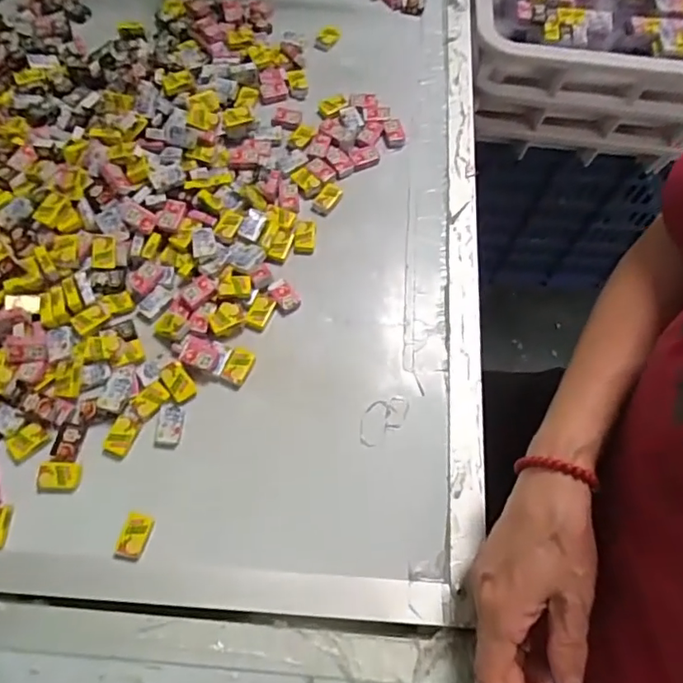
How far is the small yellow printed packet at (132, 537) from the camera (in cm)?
34.8
